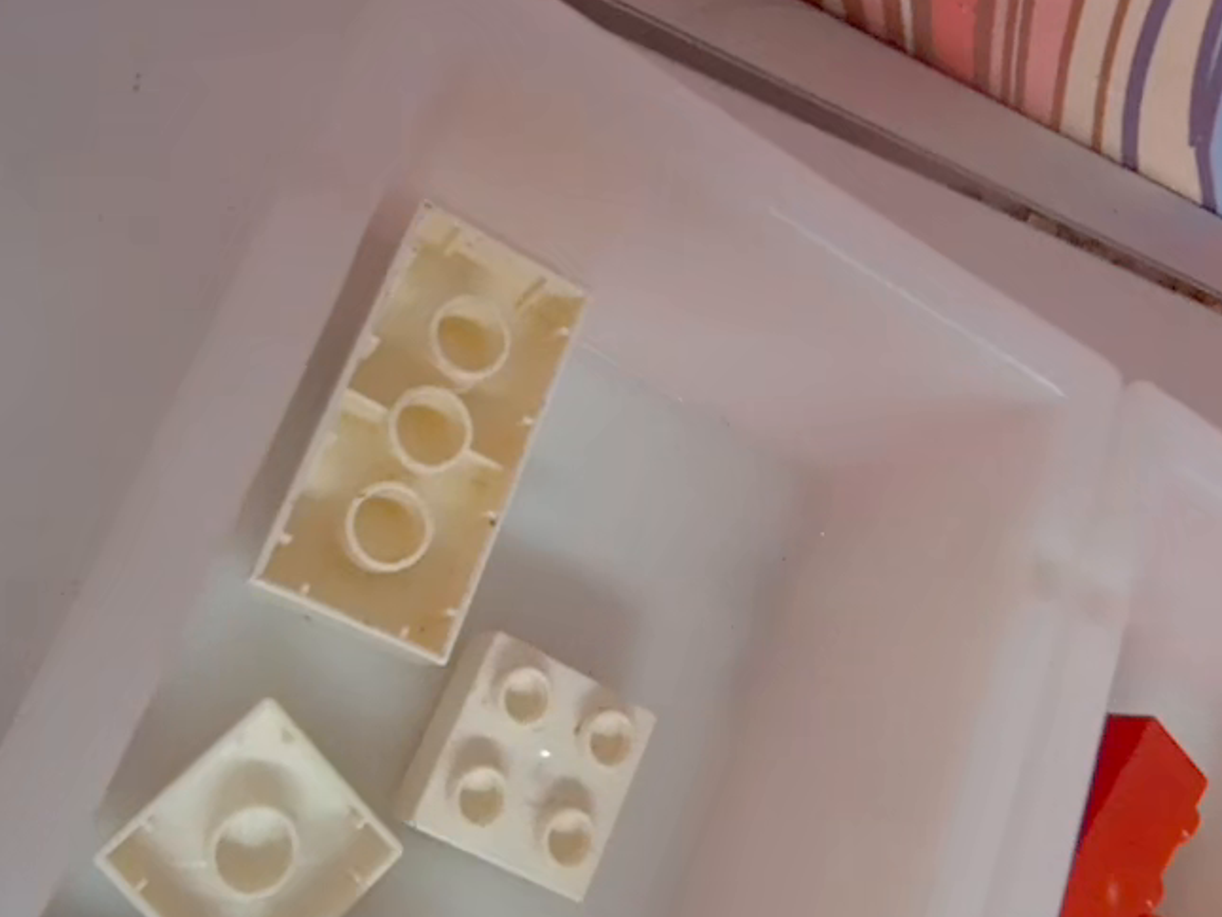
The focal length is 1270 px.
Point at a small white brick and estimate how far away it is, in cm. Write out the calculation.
Position in the image: (531, 751)
Opposite edges: (432, 718), (621, 804)
Apparent size = √((621 - 432)² + (804 - 718)²) = 208 px
Physical size ≈ 3.4 cm
Distance = focal length · physical size / apparent size = 1270 · 3.4 / 208 = 20.8 cm
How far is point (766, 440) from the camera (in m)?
0.250
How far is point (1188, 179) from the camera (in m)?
0.339
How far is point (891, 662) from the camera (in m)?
0.207
